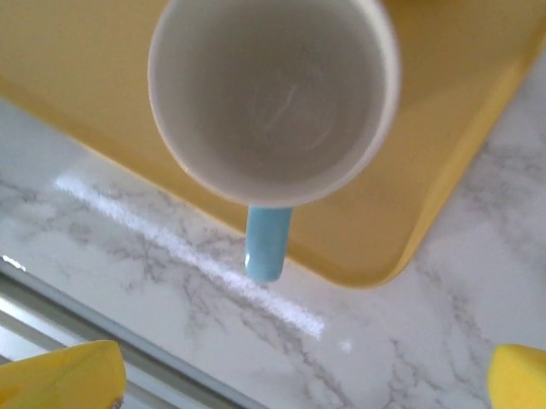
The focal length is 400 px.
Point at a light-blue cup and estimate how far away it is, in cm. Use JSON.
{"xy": [318, 78], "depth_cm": 22.5}
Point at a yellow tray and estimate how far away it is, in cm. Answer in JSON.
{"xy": [65, 27], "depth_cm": 22.6}
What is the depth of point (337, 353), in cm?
25.6
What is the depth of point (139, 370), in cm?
26.3
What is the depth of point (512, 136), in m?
0.231
